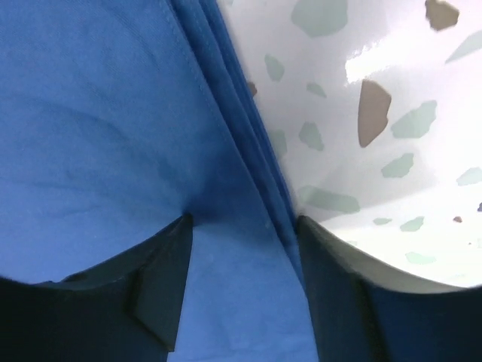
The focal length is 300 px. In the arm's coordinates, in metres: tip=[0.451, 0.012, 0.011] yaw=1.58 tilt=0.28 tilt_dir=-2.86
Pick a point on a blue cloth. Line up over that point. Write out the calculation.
Blue cloth: pixel (131, 127)
Where the gripper would land: (244, 221)
Gap right in the image: about -0.045 m
Gap up in the image: about 0.050 m
Image right, in the arm's axes = (cos(yaw), sin(yaw)) = (cos(1.58), sin(1.58)) = (-0.009, 1.000)
Image up, in the arm's axes = (-sin(yaw), cos(yaw)) = (-1.000, -0.009)
Move = gap right * image right + gap up * image up = -0.045 * (-0.009, 1.000) + 0.050 * (-1.000, -0.009) = (-0.050, -0.045) m
New position = tip + move = (0.451, 0.012) + (-0.050, -0.045) = (0.401, -0.033) m
Length of the move = sqrt((-0.050)^2 + (-0.045)^2) = 0.067 m
Lined up before the move (within 0.02 m)? 0.067 >= 0.02, so no
